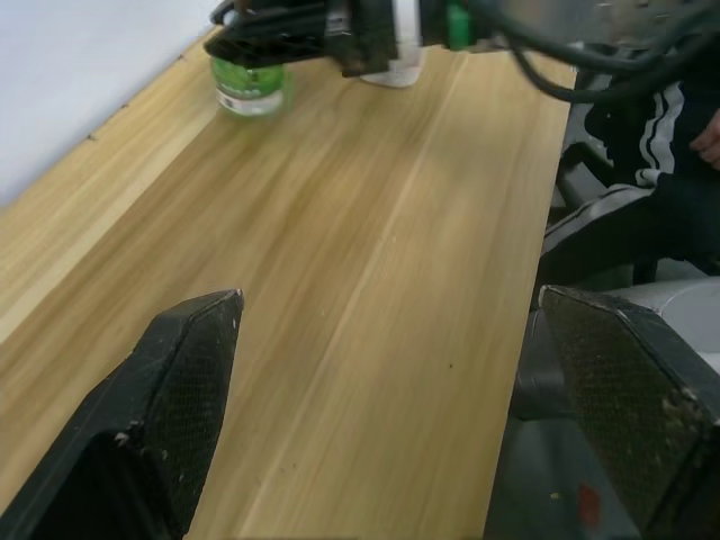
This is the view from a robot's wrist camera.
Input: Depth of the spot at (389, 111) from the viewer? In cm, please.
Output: Looks like 35.0 cm.
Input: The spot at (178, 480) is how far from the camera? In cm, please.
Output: Looks like 6.7 cm.
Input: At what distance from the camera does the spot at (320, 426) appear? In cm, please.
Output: It's 22.6 cm away.
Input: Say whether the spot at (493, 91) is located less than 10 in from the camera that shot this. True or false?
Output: false
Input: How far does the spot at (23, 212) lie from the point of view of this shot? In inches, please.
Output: Close to 9.9 in.
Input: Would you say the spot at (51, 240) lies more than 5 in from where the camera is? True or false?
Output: true
